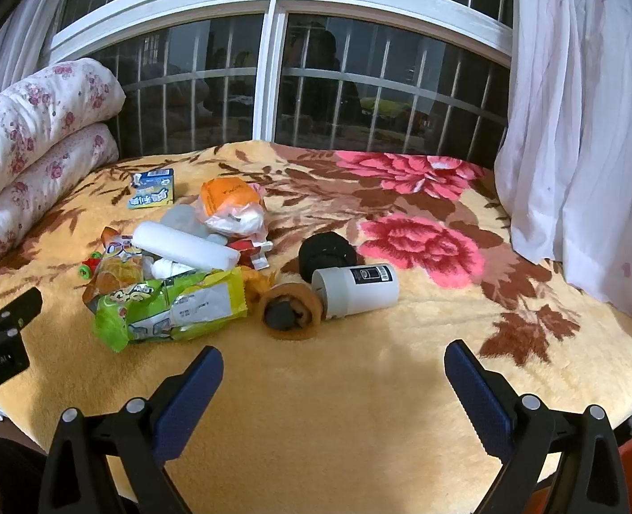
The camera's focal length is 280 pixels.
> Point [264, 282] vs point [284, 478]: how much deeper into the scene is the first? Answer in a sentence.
Depth difference is 5.8 in.
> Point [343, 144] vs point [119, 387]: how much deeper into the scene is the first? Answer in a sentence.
Depth difference is 24.1 in.
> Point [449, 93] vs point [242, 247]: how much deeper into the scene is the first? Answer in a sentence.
Depth difference is 13.4 in.
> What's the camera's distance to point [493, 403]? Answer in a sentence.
It's roughly 2.4 in from the lens.
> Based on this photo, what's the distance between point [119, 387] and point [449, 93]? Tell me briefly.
Roughly 36.3 in.
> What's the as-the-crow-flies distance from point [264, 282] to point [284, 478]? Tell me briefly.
About 7.2 in.
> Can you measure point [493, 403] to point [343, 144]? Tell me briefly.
Estimated: 31.3 in.
